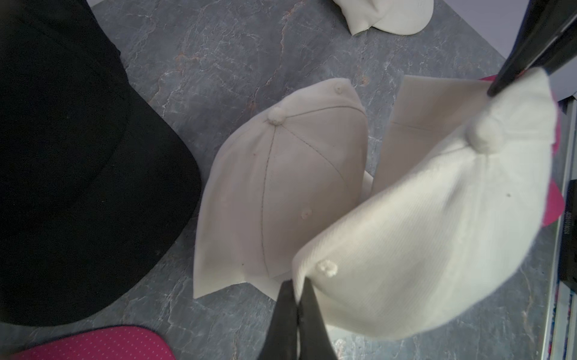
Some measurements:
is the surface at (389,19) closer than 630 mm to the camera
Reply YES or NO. YES.
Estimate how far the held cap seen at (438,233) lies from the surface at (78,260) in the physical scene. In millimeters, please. 240 mm.
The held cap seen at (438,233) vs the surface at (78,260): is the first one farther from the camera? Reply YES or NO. NO.
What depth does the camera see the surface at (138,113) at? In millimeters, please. 192 mm.
